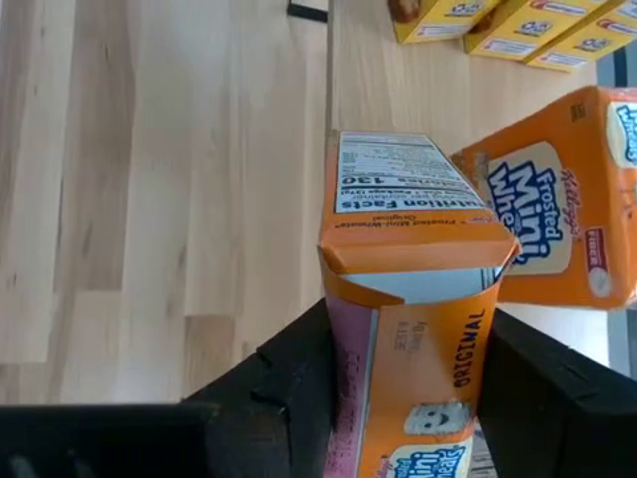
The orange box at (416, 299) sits 7.4 cm from the camera.
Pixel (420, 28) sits 23.1 cm from the camera.
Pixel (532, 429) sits 6.6 cm from the camera.
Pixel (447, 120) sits 25.1 cm from the camera.
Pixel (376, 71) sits 24.2 cm from the camera.
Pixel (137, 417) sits 3.7 cm from the camera.
